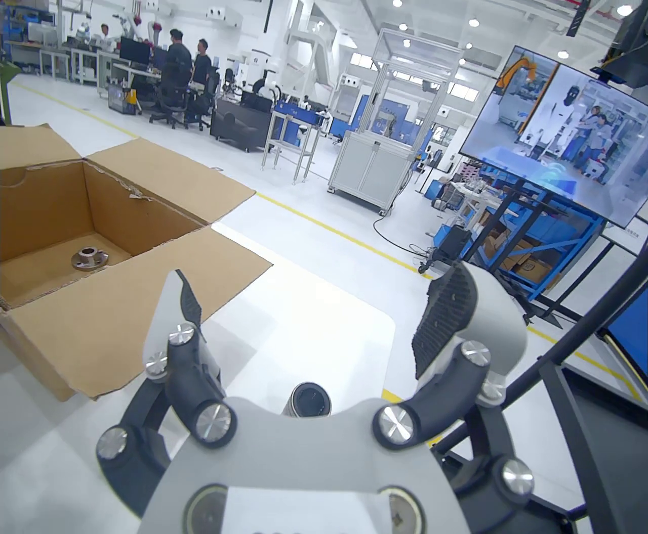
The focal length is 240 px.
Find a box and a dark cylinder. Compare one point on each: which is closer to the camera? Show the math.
Box: pixel (77, 323), depth ≈ 19.1 cm
Dark cylinder: pixel (309, 399), depth ≈ 28.9 cm
Compare the depths: 19.1 < 28.9
Closer: box
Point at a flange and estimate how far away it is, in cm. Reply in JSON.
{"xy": [89, 258], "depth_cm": 41.0}
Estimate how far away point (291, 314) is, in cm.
48.4
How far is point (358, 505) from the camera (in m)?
0.04
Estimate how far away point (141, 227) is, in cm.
42.1
